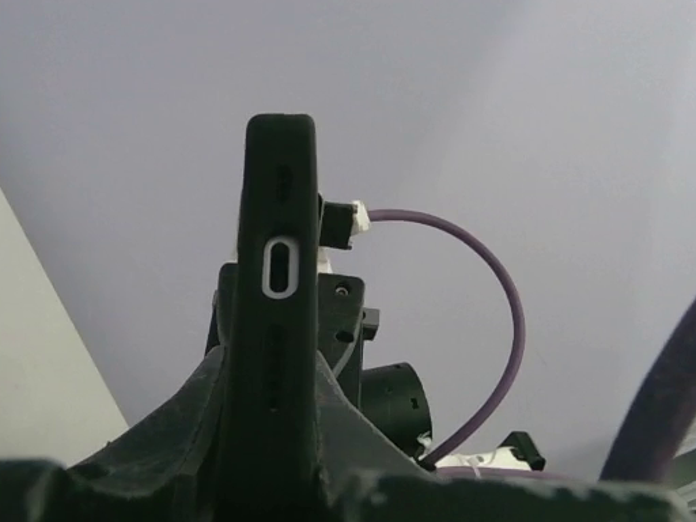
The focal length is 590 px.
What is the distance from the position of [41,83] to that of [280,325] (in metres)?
0.81

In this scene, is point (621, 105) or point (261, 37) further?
point (621, 105)

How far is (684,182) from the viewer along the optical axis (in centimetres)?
84.5

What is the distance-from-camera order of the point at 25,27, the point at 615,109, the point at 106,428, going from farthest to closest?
the point at 615,109 > the point at 25,27 > the point at 106,428

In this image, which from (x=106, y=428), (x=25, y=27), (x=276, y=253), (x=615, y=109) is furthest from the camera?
(x=615, y=109)

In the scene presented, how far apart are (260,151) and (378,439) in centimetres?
4.9

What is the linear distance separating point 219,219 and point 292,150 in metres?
0.70

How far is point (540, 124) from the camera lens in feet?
2.69

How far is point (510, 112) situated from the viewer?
0.81 metres

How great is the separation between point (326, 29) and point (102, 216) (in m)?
0.38

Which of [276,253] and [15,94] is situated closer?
[276,253]

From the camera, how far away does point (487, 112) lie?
2.655ft

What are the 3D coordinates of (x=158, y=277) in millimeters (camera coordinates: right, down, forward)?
(-255, 23, 770)

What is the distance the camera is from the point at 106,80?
756 millimetres

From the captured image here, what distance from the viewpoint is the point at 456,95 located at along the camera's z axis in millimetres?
803

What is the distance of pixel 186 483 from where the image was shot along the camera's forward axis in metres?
0.07

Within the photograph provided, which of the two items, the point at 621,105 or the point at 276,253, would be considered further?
the point at 621,105

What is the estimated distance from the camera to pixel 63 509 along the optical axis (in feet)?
0.10

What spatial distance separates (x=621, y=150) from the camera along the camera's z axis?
0.83 metres

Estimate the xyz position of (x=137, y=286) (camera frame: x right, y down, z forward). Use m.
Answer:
(-0.283, 0.034, 0.768)

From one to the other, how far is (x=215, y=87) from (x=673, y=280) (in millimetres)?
676

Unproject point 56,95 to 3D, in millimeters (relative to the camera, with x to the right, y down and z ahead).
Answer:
(-385, -218, 752)

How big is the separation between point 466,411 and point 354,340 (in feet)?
2.11
